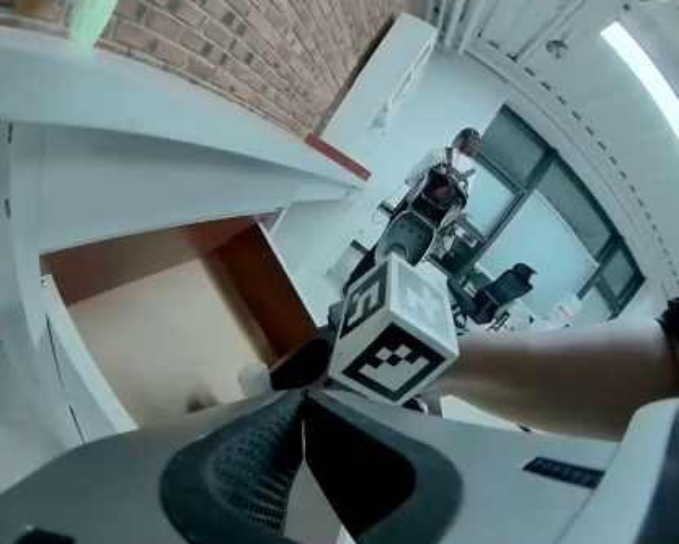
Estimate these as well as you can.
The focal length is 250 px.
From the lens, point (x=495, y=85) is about 227 cm away.
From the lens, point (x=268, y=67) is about 83 cm away.
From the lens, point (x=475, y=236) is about 312 cm away.
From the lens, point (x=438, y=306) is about 17 cm away.
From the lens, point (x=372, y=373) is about 15 cm away.
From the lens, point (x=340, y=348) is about 15 cm away.
